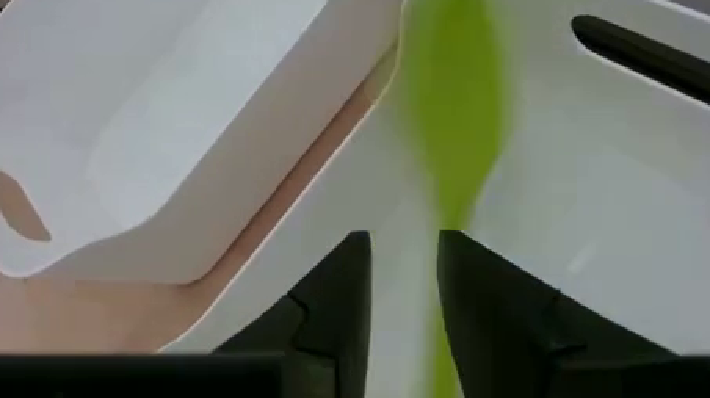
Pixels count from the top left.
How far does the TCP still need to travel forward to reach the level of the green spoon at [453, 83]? 75 millimeters
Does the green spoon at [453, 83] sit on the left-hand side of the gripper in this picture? no
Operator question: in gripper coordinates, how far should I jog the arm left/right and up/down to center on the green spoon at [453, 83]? right by 23 millimeters, up by 21 millimeters
